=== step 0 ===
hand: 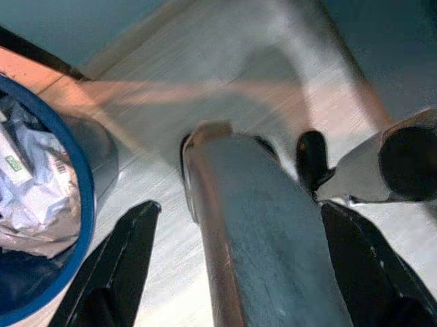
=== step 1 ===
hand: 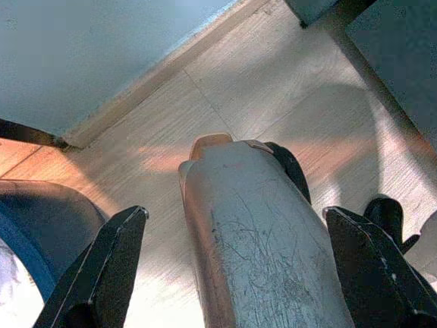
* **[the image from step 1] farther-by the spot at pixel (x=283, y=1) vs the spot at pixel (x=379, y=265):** 506 mm
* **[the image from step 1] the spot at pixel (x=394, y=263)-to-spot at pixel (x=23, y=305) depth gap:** 263 mm
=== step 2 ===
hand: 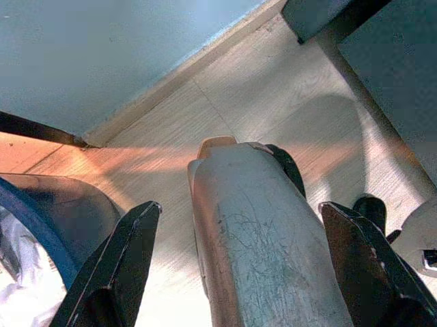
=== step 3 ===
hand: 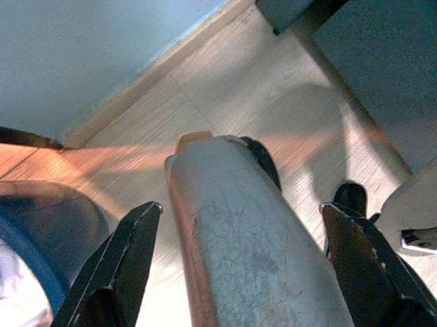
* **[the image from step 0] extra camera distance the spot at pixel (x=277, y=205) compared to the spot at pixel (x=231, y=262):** 29 mm
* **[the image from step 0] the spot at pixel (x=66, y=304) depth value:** 65 mm
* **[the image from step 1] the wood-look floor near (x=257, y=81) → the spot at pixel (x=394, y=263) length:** 534 mm
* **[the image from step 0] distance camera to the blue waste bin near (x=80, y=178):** 286 mm
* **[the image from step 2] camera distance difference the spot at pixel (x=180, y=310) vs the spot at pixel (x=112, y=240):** 474 mm
